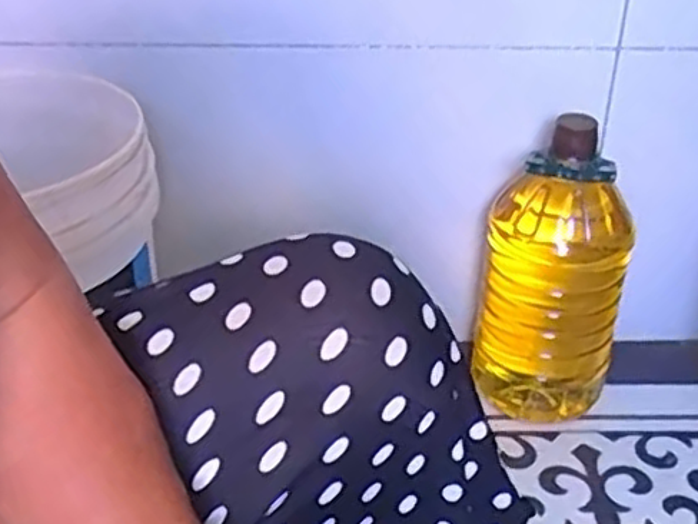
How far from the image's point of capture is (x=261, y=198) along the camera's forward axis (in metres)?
0.976

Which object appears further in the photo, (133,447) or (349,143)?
(349,143)

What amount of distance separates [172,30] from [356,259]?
0.634m

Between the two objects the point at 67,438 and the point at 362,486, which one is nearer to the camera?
the point at 67,438

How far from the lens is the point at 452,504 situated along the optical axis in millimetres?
520

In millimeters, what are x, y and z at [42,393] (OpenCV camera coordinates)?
(-129, 55, 365)

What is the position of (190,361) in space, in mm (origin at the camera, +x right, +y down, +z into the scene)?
(-79, 50, 432)

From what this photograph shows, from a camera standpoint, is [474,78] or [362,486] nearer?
[362,486]

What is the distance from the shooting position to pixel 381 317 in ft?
1.474

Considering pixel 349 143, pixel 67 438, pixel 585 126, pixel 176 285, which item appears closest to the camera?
pixel 67 438

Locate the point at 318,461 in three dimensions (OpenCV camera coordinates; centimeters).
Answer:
(-1.6, 10.3, 44.8)

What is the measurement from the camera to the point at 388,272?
0.467 metres

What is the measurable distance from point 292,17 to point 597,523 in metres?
0.627

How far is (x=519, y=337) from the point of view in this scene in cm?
96.3

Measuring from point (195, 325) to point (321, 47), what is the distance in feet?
1.855

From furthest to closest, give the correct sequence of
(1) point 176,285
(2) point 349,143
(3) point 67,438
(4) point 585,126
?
1. (2) point 349,143
2. (4) point 585,126
3. (1) point 176,285
4. (3) point 67,438

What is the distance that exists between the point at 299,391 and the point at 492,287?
0.567 m

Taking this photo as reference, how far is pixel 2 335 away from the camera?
0.358m

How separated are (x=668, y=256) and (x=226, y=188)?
1.848ft

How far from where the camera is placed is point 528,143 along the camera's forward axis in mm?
960

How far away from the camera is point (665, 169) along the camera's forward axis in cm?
106.6

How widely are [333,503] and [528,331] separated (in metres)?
0.527

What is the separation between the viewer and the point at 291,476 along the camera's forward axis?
0.445m
